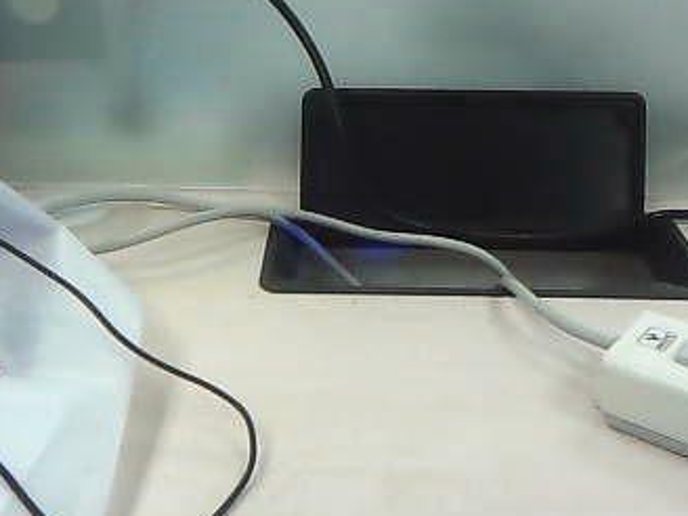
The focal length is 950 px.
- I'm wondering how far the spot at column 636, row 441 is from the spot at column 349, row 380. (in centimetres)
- 13.3 cm
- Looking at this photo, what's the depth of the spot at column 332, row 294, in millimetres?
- 537 mm
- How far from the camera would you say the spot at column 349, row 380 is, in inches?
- 18.1 in
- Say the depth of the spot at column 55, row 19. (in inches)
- 24.5 in
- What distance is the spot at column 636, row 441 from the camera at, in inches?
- 16.5 in
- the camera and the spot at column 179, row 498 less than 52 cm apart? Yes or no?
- Yes
